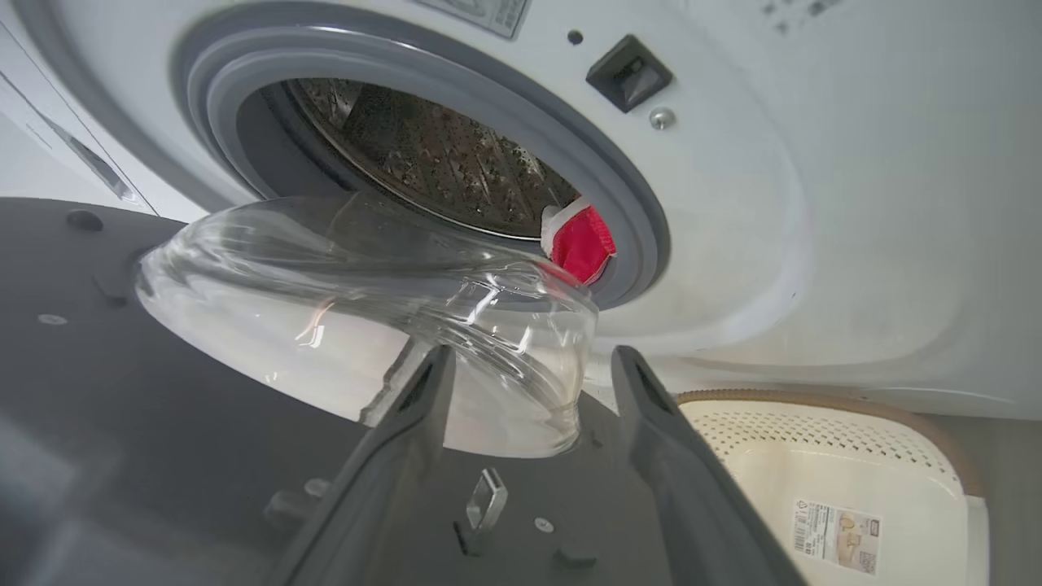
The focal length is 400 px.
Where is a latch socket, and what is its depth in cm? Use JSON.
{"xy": [628, 73], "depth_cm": 14.4}
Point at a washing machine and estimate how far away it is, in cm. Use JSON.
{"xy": [772, 203], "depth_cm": 18.3}
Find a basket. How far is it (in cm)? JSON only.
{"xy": [814, 456], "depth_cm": 44.5}
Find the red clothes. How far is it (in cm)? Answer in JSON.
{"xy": [582, 244], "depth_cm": 36.3}
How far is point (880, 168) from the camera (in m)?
0.134
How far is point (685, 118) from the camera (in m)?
0.155
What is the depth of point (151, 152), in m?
0.306
